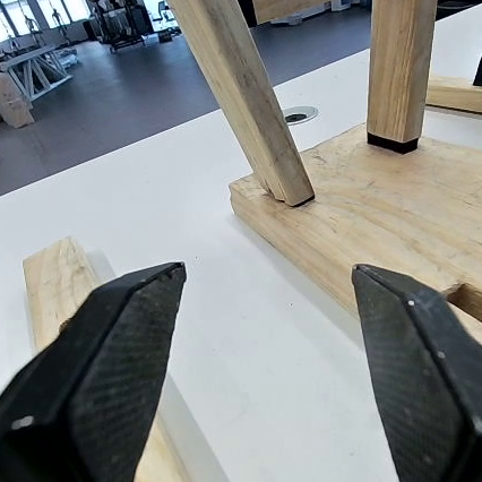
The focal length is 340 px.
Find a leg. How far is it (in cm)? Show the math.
Pixel: (405, 6)
Edge pixels: (371, 55), (429, 60)
Size in pixels = √((429 - 371)² + (60 - 55)²) = 58 px
Actual size ≈ 3.5 cm
Distance = focal length · actual size / size in pixels = 340 · 3.5 / 58 = 20.5 cm
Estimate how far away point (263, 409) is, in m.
0.14
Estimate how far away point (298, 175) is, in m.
0.20
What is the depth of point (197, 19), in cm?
14.7
